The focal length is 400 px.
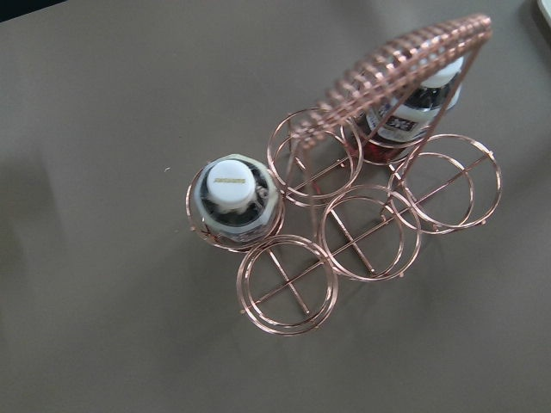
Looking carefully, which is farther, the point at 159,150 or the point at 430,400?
the point at 159,150

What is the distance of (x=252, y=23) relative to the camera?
51.6 centimetres

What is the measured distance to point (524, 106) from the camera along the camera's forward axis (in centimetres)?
48.3

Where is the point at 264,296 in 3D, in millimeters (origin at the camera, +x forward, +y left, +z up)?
(454, 13, -99)

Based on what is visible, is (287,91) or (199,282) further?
(287,91)

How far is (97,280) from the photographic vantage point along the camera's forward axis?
0.468 metres

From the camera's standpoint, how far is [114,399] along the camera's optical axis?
0.444m

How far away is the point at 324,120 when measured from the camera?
16.1 cm

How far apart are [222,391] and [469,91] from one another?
457mm

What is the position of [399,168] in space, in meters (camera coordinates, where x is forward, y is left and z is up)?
(0.462, -0.142, 0.047)

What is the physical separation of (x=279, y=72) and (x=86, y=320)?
1.232 ft

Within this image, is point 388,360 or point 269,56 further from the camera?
point 269,56

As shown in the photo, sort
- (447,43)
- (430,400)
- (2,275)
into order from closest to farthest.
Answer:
(447,43)
(430,400)
(2,275)

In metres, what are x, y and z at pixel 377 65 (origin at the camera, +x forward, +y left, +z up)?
(0.168, -0.043, 0.060)

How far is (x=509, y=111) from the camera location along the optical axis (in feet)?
1.585

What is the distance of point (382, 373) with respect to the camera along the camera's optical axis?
0.438m

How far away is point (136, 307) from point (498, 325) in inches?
16.01

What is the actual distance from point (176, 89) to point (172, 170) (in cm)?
10.5

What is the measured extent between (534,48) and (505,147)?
0.449 feet

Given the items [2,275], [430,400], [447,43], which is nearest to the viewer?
[447,43]

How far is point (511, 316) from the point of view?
44.3cm

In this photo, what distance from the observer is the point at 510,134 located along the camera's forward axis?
478 mm

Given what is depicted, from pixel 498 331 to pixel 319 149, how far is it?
0.940ft
